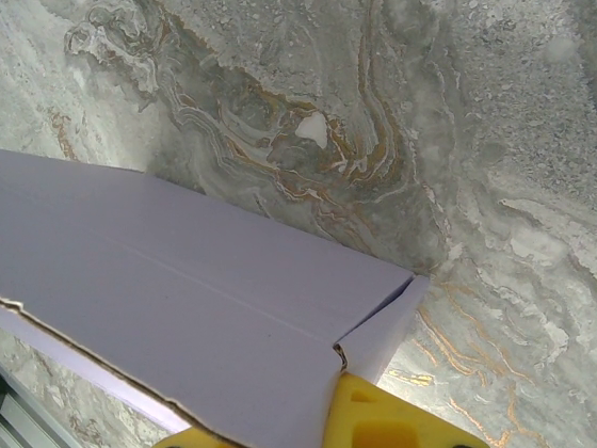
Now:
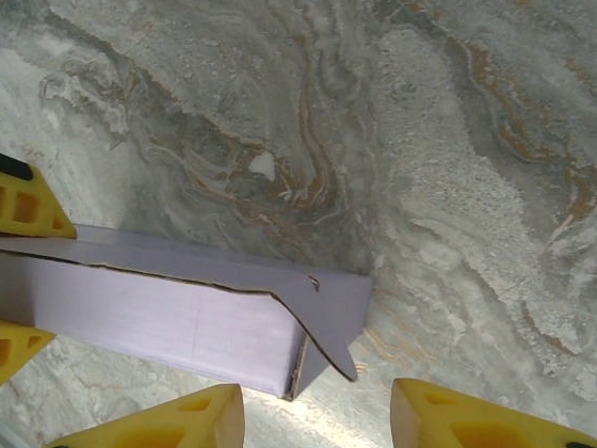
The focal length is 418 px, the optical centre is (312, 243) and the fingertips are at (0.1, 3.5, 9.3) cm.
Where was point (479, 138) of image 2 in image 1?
out of view
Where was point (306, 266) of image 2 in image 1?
[363, 253]
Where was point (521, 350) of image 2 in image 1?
out of view
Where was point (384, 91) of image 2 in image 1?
[471, 30]
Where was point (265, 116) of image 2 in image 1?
[317, 68]
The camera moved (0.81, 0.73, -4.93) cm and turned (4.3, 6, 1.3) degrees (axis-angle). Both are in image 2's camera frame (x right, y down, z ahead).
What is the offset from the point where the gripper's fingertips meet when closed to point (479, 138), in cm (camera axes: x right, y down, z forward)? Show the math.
Same point in image 1: out of view, so can't triangulate
Depth by eye ≈ 25.4 cm
Right of the camera = (x - centre x) · depth / focal length = (479 - 312) · 25.4 / 418 = 10.1 cm
Down from the camera = (y - centre y) · depth / focal length = (138 - 243) · 25.4 / 418 = -6.4 cm
From the fingertips = (right, down, depth) - fingertips = (10.1, -6.4, 25.4) - (0.1, 3.5, 9.3) = (10.0, -9.9, 16.1) cm
Between the fingers? no
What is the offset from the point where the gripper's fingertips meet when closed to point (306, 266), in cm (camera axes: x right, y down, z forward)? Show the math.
Same point in image 1: (363, 253)
Lens distortion: small
Corrected for the turn = (363, 253) rotated by (-4.3, -6, -1.3) degrees = (320, 284)
Parallax in y = 284 - 266 = 18 px
Pixels from centre = 284 - 243 = 41 px
Depth = (focal length · move down - pixels from centre · move ahead) / parallax = (418 · 0.73 - 41 · (-4.93)) / 18 = (305.14 - (-202.13)) / 18 = 507.27 / 18 = 28.2 cm
Right of the camera = (x - centre x) · depth / focal length = (306 - 312) · 28.2 / 418 = -0.4 cm
Down from the camera = (y - centre y) · depth / focal length = (266 - 243) · 28.2 / 418 = 1.6 cm
From the fingertips = (right, down, depth) - fingertips = (-0.4, 1.6, 28.2) - (0.1, 3.5, 9.3) = (-0.5, -1.9, 18.9) cm
Between the fingers? no
